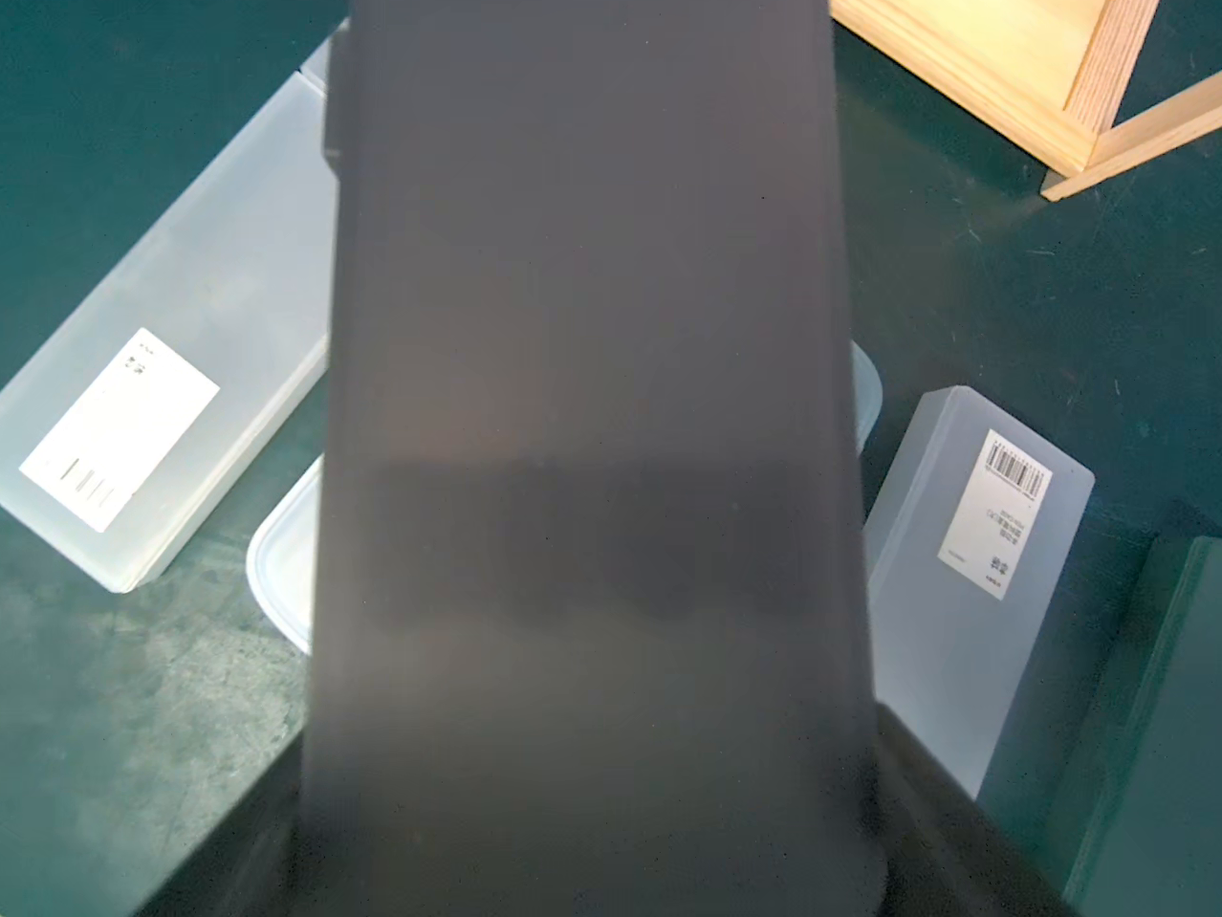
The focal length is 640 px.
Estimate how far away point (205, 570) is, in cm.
24.0
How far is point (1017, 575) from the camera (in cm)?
26.6
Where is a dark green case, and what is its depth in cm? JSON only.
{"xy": [1186, 741], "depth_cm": 27.2}
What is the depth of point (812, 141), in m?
0.095
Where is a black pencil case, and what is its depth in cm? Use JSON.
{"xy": [587, 344], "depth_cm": 8.6}
